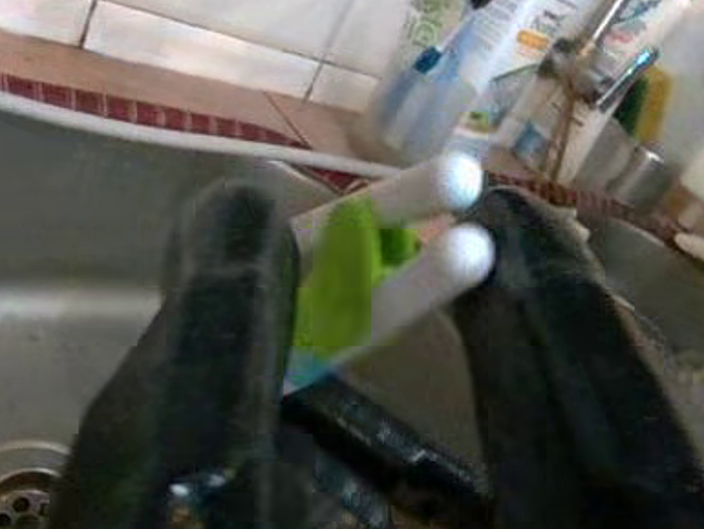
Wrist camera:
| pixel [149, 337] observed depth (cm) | 7 |
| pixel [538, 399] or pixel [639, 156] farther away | pixel [639, 156] |
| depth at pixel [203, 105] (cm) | 49 |
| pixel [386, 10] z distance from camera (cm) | 58 |
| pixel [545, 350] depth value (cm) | 7 |
